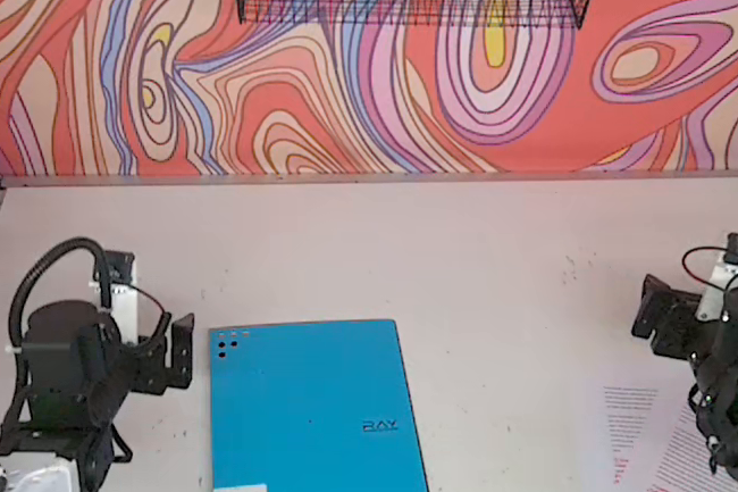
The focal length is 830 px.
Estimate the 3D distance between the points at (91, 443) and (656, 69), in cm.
90.3
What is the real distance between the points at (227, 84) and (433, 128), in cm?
30.5
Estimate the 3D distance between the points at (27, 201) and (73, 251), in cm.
65.3
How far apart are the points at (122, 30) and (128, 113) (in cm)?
13.9
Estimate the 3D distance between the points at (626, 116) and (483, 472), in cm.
57.8
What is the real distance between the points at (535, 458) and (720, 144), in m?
0.615
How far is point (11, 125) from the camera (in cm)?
119.8
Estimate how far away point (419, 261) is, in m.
1.300
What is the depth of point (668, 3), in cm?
107.5
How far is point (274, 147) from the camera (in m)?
1.236
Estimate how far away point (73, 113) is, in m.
1.188
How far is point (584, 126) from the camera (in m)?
1.224
